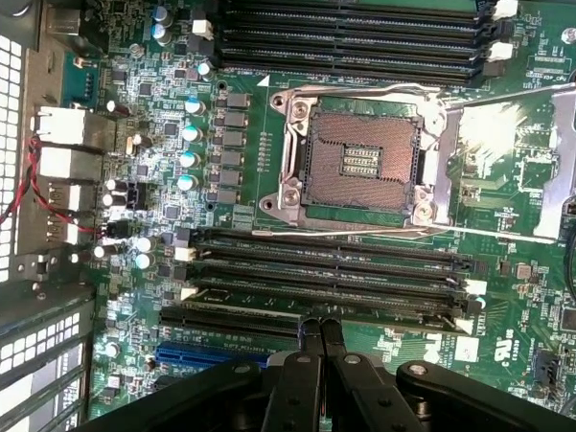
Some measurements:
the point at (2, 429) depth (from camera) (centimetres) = 16.1
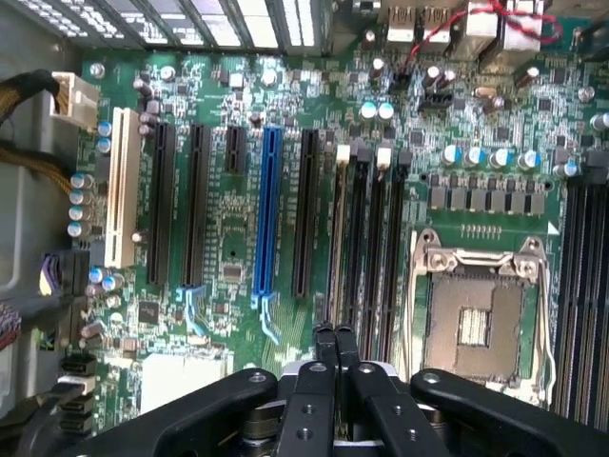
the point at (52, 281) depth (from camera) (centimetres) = 18.0
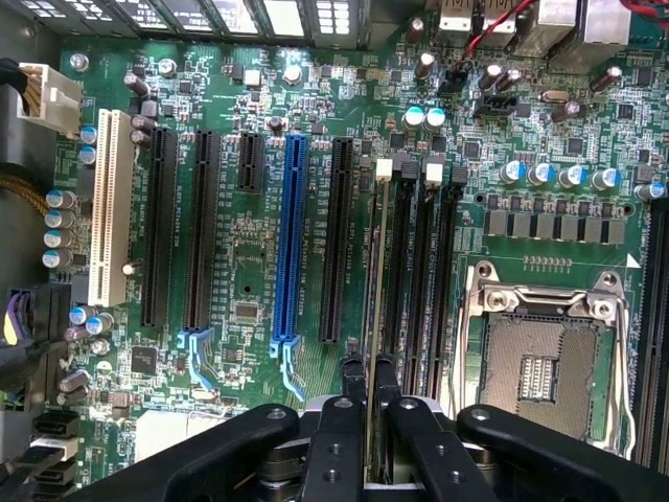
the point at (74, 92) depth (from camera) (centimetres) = 18.5
